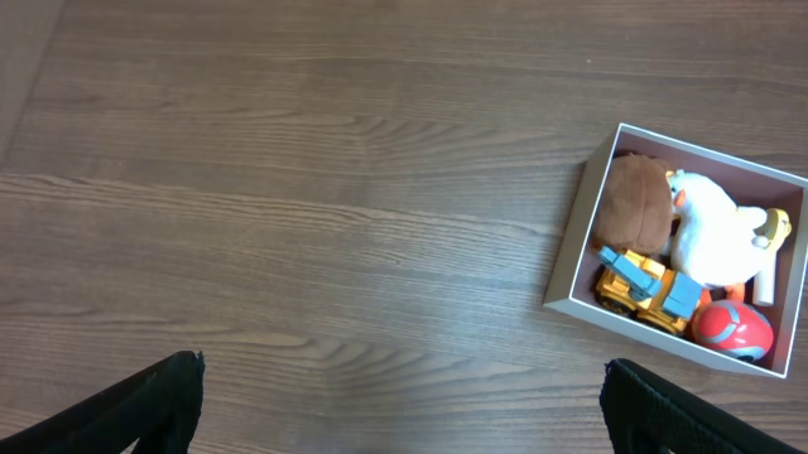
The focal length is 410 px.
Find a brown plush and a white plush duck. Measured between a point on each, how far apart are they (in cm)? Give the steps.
Brown plush: at (635, 209), depth ~ 39.6 cm
White plush duck: at (716, 246), depth ~ 40.4 cm
Offset across the image ~ 9.3 cm
Depth offset = 40.4 - 39.6 = 0.8 cm
Distance = sqrt(offset across the image**2 + depth offset**2) = sqrt(9.3**2 + 0.8**2) = 9.3 cm
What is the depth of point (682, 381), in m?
0.438
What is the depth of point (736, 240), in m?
0.401
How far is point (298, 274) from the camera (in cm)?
48.4
